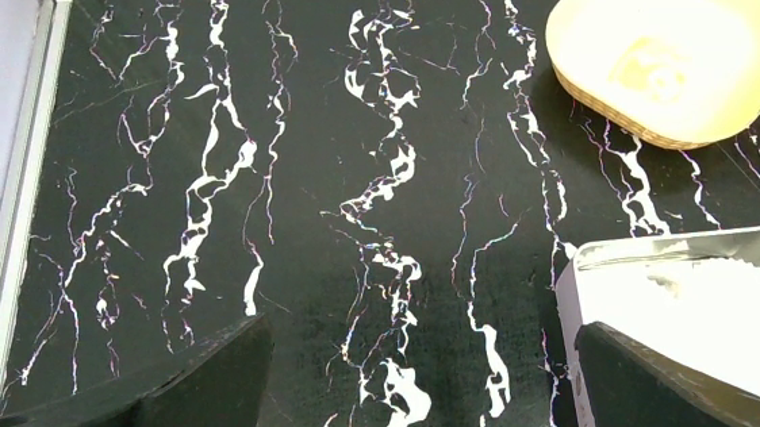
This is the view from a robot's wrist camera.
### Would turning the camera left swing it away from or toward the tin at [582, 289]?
away from

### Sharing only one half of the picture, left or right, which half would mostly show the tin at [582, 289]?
right

